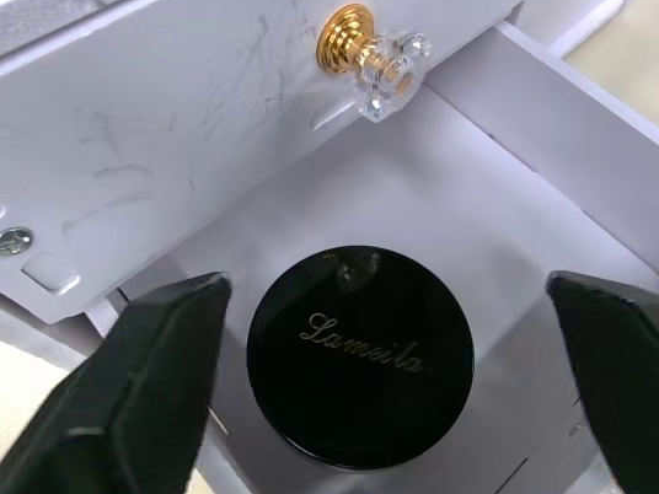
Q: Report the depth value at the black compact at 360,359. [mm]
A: 105 millimeters
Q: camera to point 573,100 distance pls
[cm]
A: 14 centimeters
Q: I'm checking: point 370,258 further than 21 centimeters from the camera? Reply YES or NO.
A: NO
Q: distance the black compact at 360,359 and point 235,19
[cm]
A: 7 centimeters
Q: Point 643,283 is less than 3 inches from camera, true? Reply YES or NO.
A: NO
